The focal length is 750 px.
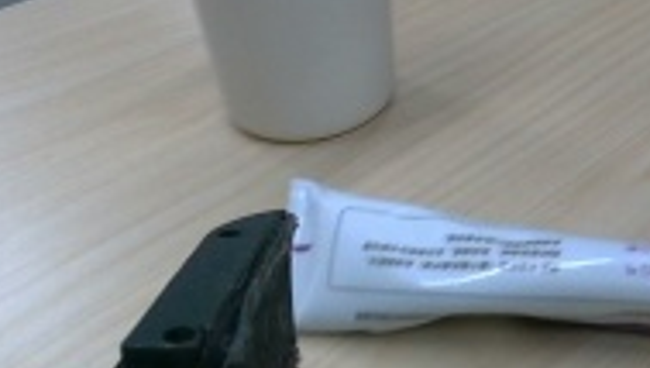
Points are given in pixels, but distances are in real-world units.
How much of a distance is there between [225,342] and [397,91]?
23.9 cm

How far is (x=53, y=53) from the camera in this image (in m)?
0.378

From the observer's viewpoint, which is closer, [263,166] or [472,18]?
[263,166]

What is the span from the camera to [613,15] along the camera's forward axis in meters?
0.337

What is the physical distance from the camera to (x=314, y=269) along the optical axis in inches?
8.20

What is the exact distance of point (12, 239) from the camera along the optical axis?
263 millimetres

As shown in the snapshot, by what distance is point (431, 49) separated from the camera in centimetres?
33.0

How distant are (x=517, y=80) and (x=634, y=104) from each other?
48 millimetres

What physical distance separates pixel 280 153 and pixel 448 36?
0.352 feet

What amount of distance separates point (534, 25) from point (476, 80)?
0.057 m

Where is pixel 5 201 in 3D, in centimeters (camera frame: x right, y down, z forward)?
(-11.2, 0.6, 28.1)

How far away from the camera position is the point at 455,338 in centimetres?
20.0

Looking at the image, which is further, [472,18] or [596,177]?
[472,18]

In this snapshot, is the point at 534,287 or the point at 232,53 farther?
the point at 232,53

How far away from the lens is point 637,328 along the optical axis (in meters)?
0.189

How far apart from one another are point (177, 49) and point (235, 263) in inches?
11.49

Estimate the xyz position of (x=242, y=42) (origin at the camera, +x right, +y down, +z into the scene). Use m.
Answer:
(-0.027, -0.048, 0.263)

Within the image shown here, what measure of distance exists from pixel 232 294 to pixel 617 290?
0.402 feet

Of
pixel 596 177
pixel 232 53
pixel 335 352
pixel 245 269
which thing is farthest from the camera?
pixel 232 53

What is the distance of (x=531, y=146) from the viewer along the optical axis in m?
0.262

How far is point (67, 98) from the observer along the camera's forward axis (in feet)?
1.113

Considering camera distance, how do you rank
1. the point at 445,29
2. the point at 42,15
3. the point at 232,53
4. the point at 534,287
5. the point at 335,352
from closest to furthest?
the point at 534,287 → the point at 335,352 → the point at 232,53 → the point at 445,29 → the point at 42,15

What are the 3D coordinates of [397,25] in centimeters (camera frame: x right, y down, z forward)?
(3.5, -7.4, 35.2)
